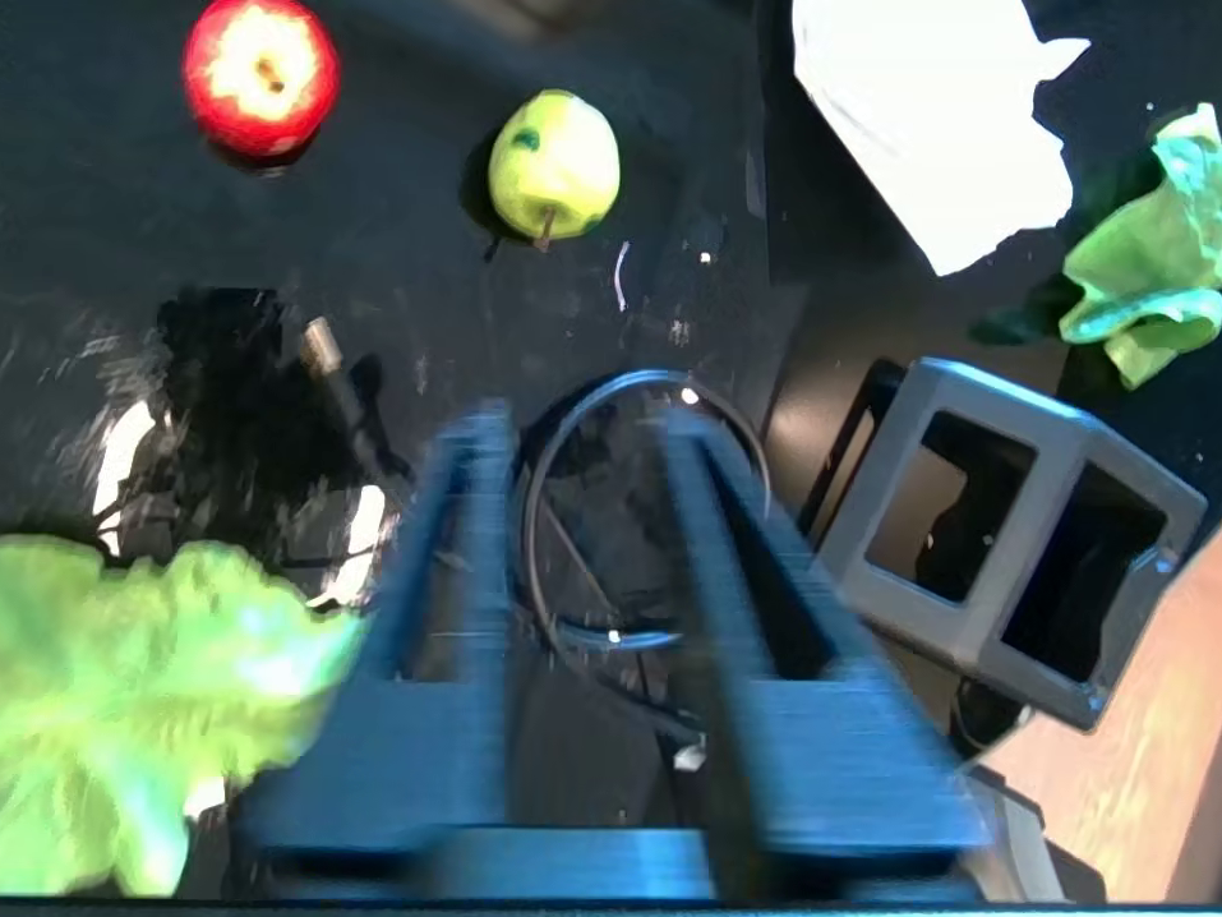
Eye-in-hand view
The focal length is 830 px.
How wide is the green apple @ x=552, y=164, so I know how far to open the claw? 3.5 cm
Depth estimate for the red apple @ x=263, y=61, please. 18.9 cm
